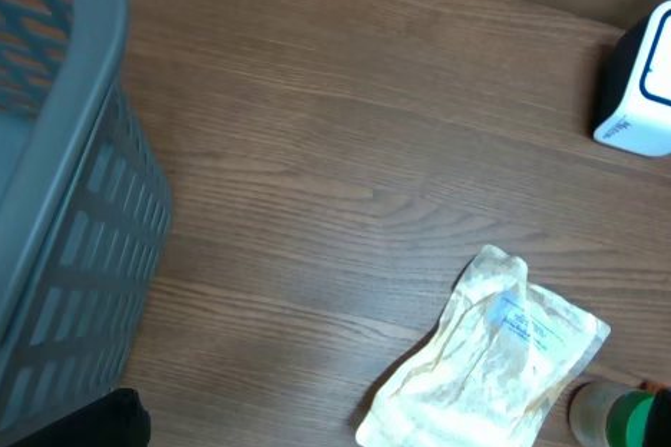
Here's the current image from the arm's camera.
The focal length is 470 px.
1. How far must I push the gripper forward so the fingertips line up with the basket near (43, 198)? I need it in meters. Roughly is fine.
0.08 m
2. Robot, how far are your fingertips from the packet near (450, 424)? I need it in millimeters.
342 mm
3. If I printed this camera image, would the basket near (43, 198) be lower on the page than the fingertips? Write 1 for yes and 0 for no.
0
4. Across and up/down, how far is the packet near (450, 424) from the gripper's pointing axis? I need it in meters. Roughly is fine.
0.07 m right; 0.24 m down
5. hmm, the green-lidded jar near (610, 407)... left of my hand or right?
right
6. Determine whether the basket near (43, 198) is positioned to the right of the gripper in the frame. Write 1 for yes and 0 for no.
0
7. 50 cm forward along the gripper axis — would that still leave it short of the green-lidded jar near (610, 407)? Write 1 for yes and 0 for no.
0
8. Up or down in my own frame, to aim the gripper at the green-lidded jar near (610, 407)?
down
